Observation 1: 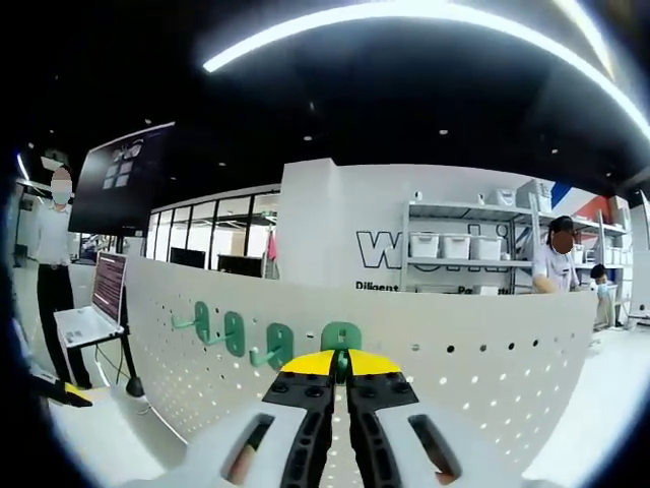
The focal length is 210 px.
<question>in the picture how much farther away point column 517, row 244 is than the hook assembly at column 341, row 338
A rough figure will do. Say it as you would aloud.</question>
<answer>One hundred ninety-one centimetres</answer>
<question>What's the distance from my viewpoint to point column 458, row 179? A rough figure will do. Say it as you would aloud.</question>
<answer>Two hundred thirty-six centimetres</answer>
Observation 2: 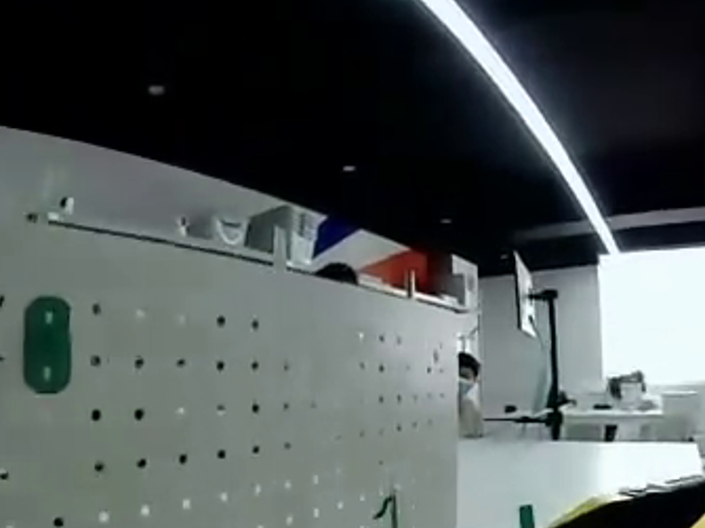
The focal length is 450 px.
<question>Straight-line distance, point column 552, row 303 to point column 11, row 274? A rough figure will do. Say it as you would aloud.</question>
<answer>Two hundred twenty-five centimetres</answer>
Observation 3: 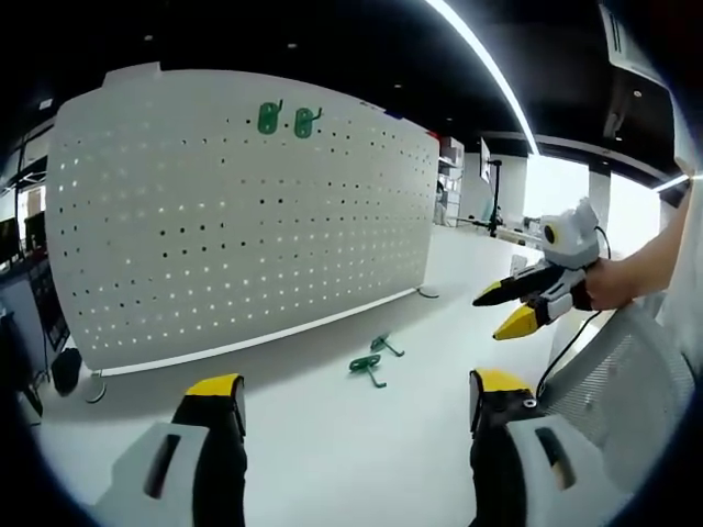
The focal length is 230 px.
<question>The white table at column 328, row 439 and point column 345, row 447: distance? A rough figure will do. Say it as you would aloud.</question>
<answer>Two centimetres</answer>
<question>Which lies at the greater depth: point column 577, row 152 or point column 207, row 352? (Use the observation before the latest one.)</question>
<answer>Point column 577, row 152</answer>
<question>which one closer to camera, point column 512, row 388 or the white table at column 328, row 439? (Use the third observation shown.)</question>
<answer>Point column 512, row 388</answer>
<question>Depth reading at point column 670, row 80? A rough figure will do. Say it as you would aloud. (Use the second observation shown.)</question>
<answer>Two hundred thirty-one centimetres</answer>
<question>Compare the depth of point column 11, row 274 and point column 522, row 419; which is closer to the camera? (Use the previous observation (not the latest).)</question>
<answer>Point column 11, row 274</answer>
